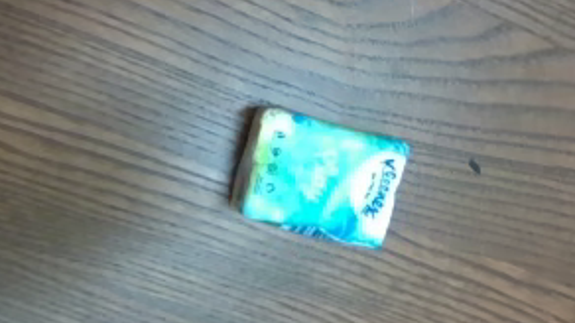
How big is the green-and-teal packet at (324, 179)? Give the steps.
Real size ≈ 7.6 cm
Endpoints: (243, 158), (395, 198)
Size in pixels = √((395 - 243)² + (198 - 158)²) = 157 px
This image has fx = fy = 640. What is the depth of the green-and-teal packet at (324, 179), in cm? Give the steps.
Distance from the camera = focal length · real size / size in pixels = 640 · 7.6 / 157 = 31.0 cm
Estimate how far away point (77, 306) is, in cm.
31.9
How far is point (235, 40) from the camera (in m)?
0.31
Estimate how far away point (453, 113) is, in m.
0.34
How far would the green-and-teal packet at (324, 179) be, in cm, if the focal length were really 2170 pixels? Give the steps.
Distance from the camera = focal length · real size / size in pixels = 2170 · 7.6 / 157 = 105.0 cm
